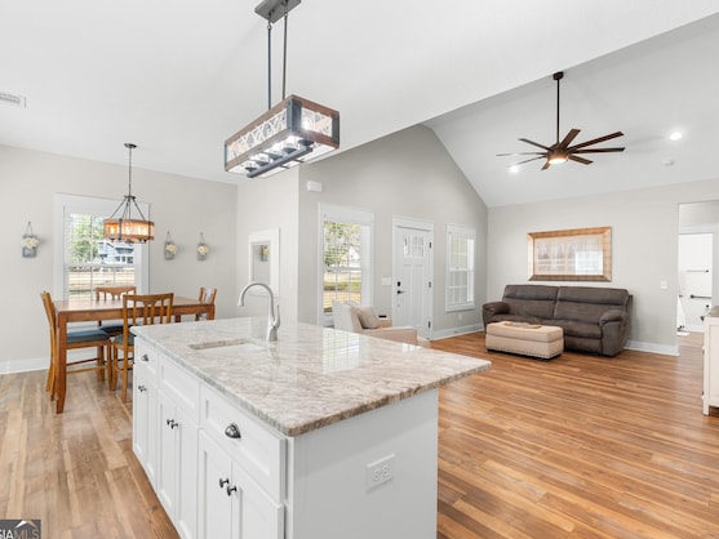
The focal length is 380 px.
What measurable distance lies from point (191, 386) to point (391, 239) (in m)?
4.75

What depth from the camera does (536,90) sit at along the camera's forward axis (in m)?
5.17

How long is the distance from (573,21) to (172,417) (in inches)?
117

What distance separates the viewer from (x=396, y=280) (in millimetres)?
6146

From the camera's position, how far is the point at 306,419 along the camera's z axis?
3.27 feet

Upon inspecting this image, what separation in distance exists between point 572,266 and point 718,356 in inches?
148

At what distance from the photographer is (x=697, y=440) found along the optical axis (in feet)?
9.01

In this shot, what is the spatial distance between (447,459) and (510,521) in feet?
2.08

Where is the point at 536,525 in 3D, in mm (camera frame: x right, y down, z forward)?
(887, 1282, 1841)

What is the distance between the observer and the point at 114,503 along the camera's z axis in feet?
6.81

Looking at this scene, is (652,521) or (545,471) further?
(545,471)

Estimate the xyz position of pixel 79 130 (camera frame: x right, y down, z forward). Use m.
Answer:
(-2.91, -1.44, 4.01)

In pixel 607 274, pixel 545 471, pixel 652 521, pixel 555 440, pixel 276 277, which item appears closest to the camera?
pixel 652 521

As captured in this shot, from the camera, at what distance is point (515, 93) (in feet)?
17.3

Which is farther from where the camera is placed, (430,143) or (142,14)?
(430,143)

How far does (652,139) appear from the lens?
205 inches

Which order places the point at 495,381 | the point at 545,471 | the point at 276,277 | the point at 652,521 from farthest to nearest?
the point at 276,277 → the point at 495,381 → the point at 545,471 → the point at 652,521

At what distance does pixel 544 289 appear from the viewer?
22.0 ft

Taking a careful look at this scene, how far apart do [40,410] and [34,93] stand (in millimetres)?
2696

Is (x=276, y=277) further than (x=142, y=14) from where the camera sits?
Yes

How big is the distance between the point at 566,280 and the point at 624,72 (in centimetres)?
352

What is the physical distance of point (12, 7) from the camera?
6.96 ft

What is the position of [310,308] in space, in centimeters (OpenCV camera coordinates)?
(-65, 53, 509)
